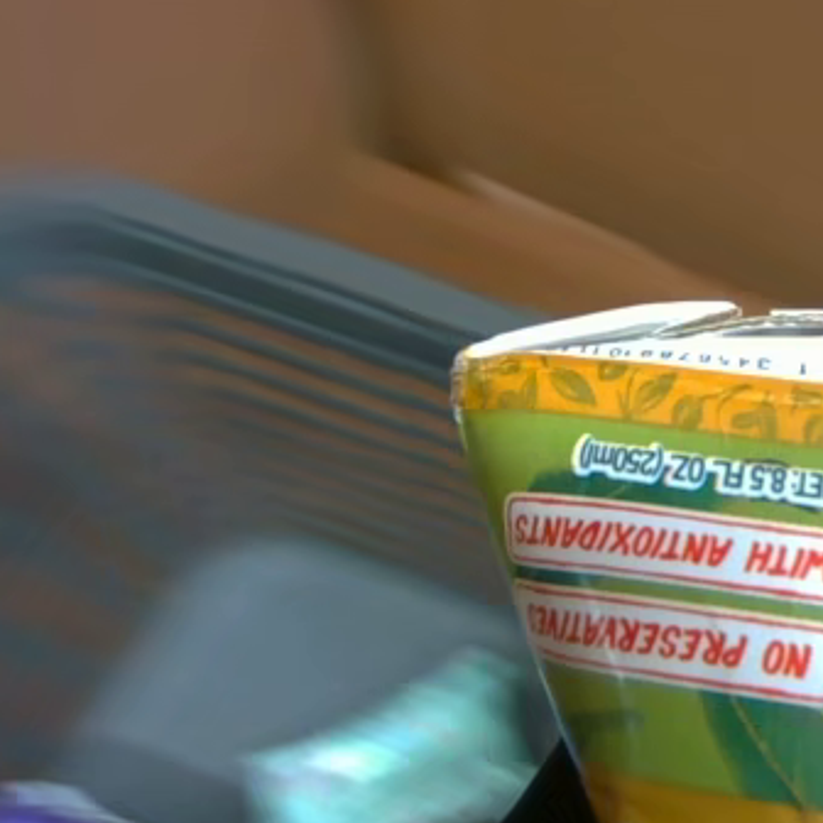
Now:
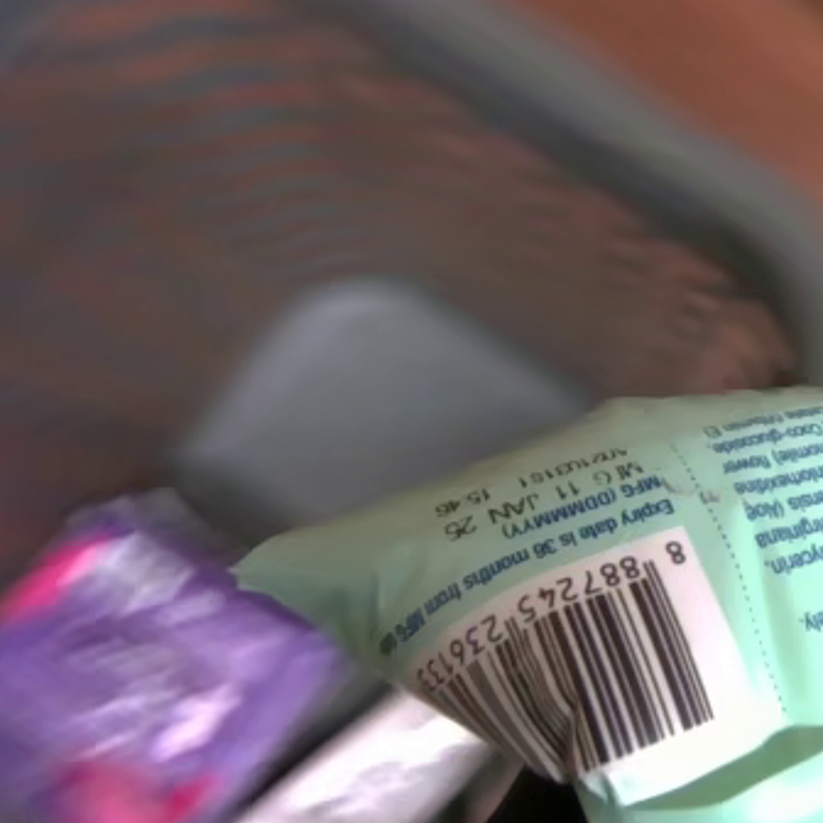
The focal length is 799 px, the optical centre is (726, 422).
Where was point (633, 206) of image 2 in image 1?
hidden
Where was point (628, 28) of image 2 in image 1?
[506, 296]
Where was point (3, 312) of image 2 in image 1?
out of view
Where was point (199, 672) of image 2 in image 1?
out of view
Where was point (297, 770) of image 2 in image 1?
out of view
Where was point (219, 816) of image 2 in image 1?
out of view
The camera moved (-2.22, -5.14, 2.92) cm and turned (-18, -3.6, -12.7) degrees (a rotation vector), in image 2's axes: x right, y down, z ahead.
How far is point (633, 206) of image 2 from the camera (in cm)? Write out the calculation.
Same point in image 1: hidden, so can't triangulate
Depth by eye ≈ 52.9 cm
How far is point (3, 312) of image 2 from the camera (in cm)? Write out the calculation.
Same point in image 1: out of view, so can't triangulate
Depth by eye ≈ 43.7 cm
